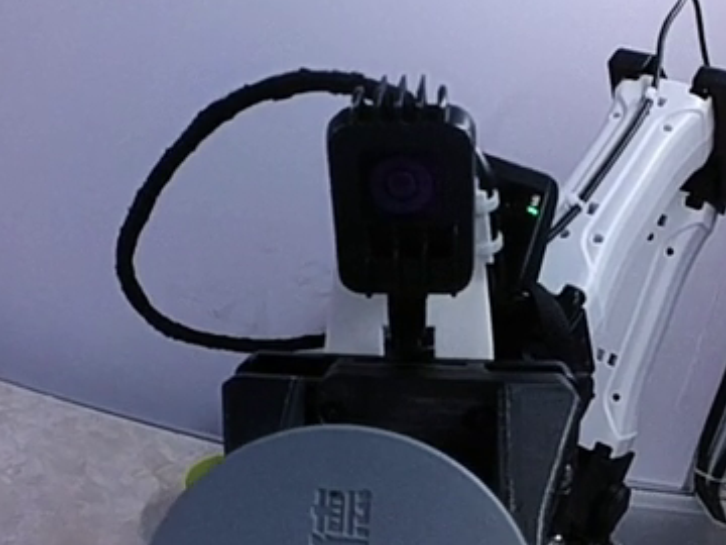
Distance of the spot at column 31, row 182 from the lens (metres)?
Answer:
Looks like 0.709 metres.
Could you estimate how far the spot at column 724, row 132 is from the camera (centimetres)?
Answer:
Around 40.6 centimetres.
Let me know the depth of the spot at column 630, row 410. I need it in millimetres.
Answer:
Around 468 millimetres.
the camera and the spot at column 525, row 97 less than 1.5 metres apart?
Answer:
Yep
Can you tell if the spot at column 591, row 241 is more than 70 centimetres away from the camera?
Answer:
Nope
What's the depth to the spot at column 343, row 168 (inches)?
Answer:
Roughly 6.6 inches.
